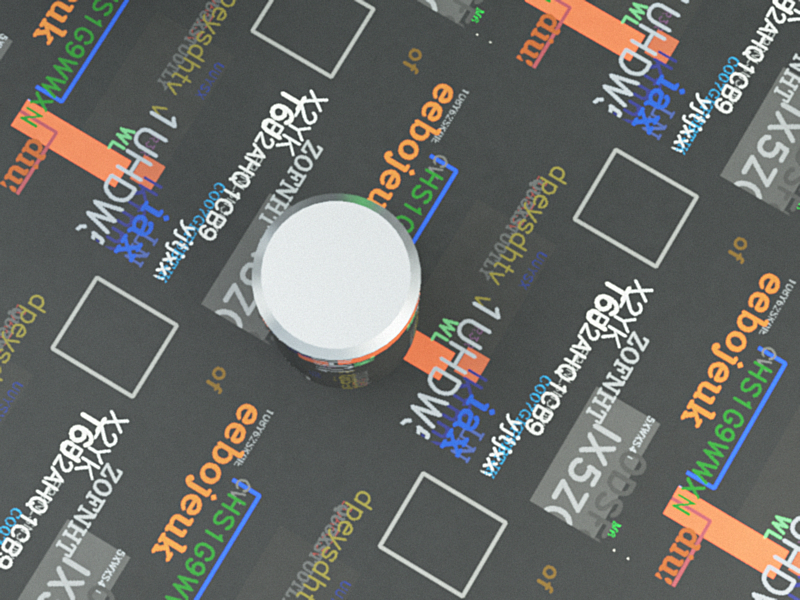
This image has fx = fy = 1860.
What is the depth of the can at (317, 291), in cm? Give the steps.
Real size ≈ 6.5 cm
Edge pixels: (253, 291), (419, 291)
Apparent size = 419 − 253 = 166 px
Depth = focal length × real size ÷ apparent size = 1860 × 6.5 ÷ 166 = 72.8 cm
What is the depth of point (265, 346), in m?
0.842
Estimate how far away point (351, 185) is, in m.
0.853
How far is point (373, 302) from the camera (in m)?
0.722
